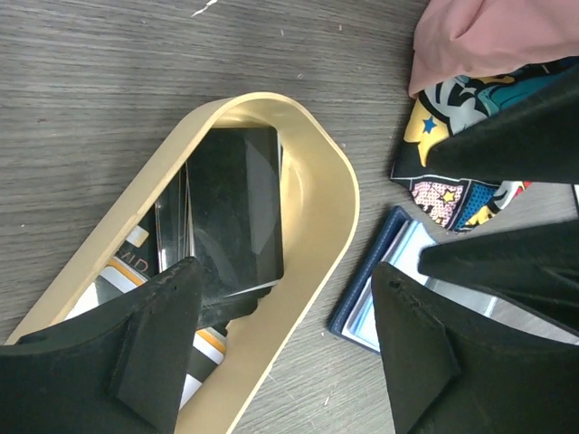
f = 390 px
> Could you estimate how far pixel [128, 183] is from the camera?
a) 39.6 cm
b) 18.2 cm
b)
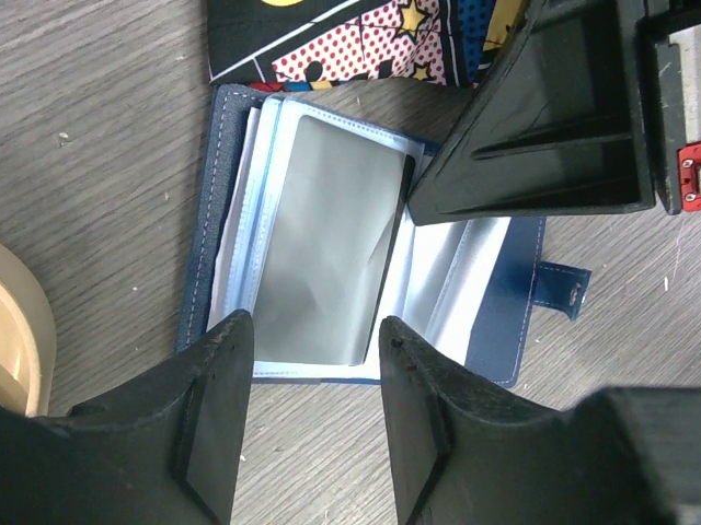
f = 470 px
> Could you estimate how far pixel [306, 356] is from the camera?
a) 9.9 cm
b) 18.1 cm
b)
